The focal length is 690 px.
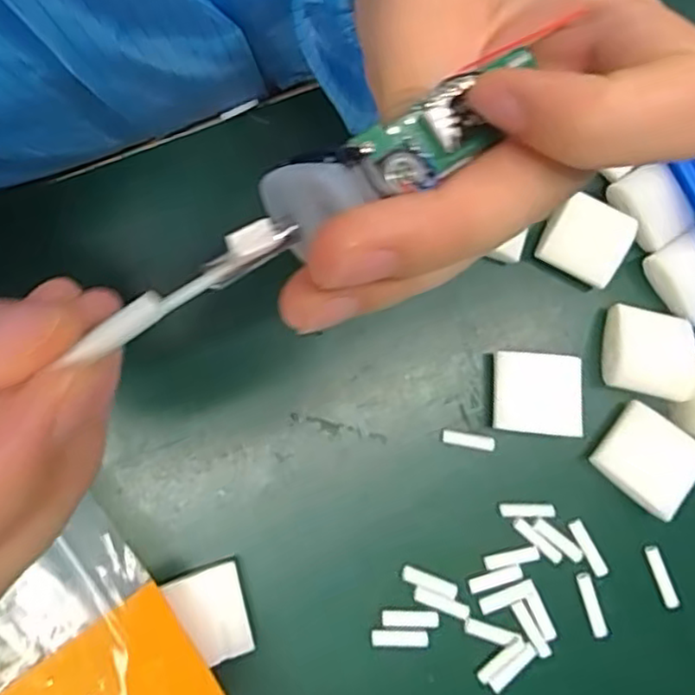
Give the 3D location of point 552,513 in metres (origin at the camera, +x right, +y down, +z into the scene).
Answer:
(0.087, 0.064, 0.321)

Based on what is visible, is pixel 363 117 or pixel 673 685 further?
pixel 673 685

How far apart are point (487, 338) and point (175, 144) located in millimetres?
176

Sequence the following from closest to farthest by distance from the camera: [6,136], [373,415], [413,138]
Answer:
1. [413,138]
2. [6,136]
3. [373,415]

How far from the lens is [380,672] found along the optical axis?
31.4 centimetres

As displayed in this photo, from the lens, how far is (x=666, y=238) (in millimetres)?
318

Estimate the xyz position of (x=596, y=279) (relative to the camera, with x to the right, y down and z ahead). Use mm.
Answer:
(113, -35, 319)

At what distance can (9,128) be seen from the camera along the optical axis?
0.225m

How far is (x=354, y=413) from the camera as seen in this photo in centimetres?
32.0

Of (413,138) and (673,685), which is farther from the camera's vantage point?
(673,685)

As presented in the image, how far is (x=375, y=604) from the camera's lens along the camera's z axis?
12.44 inches

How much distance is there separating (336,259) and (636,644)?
0.929 ft

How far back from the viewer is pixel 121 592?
28.3 centimetres

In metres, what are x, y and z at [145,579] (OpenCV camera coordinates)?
(-0.077, 0.082, 0.284)

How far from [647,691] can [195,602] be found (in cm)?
18.8

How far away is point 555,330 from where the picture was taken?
32.8cm

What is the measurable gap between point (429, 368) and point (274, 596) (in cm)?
11.4

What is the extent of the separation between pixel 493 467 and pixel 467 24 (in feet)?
0.733

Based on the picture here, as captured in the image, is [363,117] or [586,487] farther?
[586,487]

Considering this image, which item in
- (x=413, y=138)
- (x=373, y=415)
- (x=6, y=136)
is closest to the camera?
(x=413, y=138)

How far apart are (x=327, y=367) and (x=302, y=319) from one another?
0.669 ft

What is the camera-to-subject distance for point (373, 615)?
31.6 cm

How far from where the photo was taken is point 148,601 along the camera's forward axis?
281 millimetres
